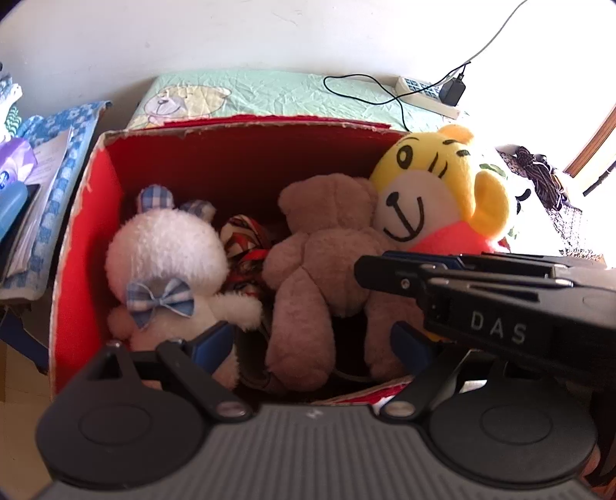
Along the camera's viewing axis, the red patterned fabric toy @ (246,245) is 0.219m out.
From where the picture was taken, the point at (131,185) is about 0.200m away.
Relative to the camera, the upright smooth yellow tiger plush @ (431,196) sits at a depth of 0.181m.
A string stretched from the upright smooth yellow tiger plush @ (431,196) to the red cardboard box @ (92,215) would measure 0.225m.
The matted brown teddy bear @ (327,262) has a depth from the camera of 0.172m.
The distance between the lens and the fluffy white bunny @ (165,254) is 0.139m.
